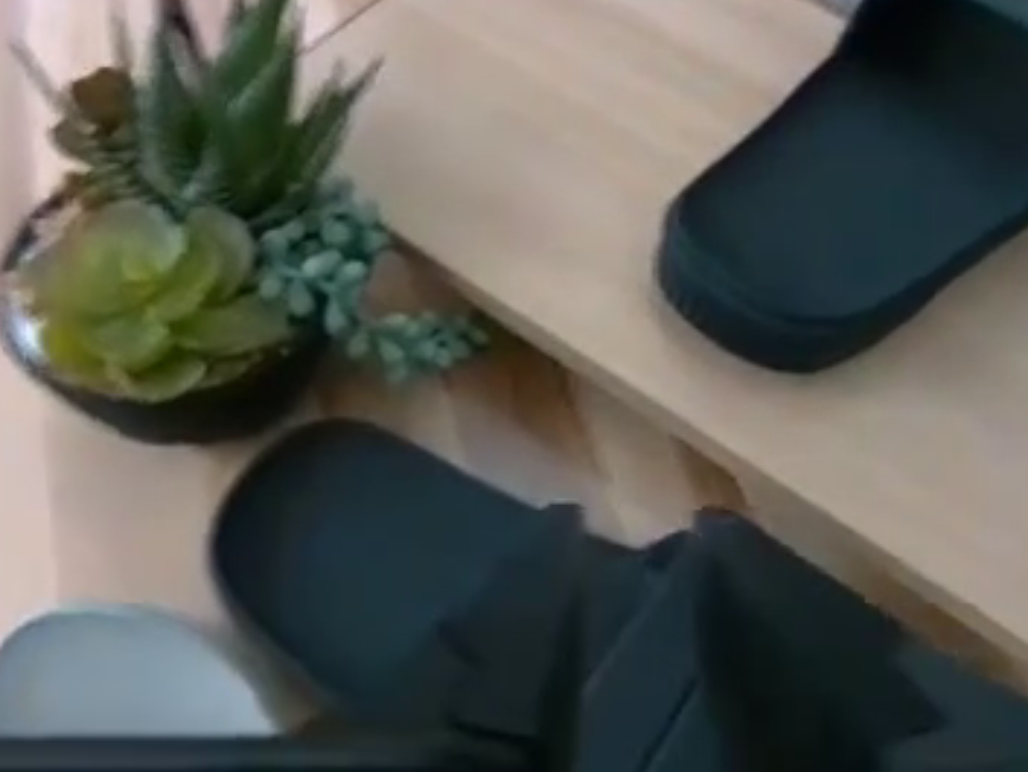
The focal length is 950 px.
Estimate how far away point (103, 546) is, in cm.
30.5
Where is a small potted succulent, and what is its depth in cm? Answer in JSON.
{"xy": [190, 263], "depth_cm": 26.7}
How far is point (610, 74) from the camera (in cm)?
36.1
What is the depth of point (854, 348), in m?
0.284
